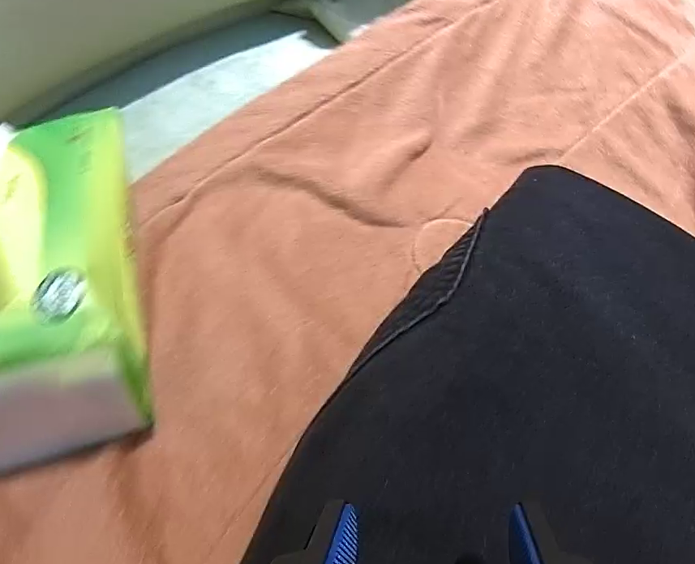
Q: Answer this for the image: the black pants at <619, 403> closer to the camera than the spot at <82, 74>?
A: Yes
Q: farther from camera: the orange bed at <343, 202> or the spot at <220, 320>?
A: The orange bed at <343, 202>
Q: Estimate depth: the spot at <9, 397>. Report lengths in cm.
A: 11.7 centimetres
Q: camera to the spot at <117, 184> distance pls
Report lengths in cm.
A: 15.9 centimetres
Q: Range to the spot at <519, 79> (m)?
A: 0.305 metres
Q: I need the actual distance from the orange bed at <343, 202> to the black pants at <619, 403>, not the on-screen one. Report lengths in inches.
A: 6.3 inches
